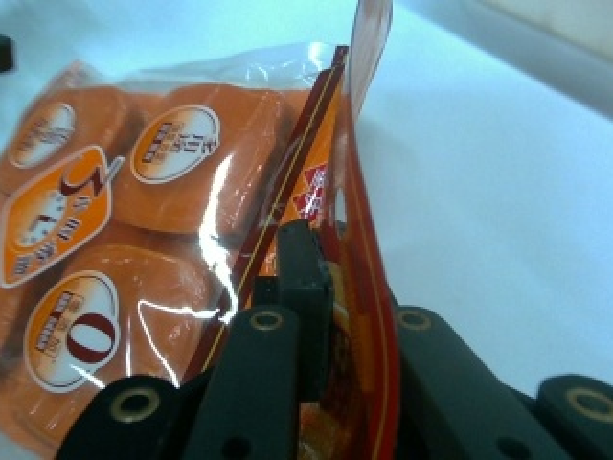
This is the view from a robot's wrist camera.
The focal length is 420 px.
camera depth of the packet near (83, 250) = 14.3 cm
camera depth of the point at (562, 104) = 16.9 cm
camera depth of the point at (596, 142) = 15.8 cm
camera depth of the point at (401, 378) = 6.4 cm
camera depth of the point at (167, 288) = 12.1 cm
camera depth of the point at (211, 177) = 14.2 cm
